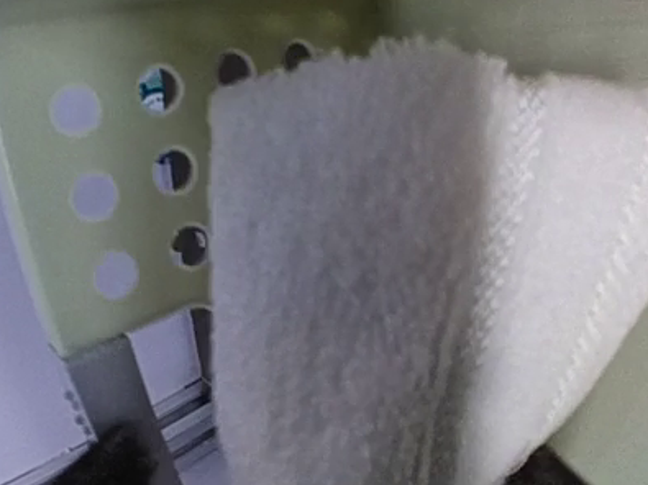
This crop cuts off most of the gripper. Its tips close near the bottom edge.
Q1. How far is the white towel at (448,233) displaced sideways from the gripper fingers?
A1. Right by 15 millimetres.

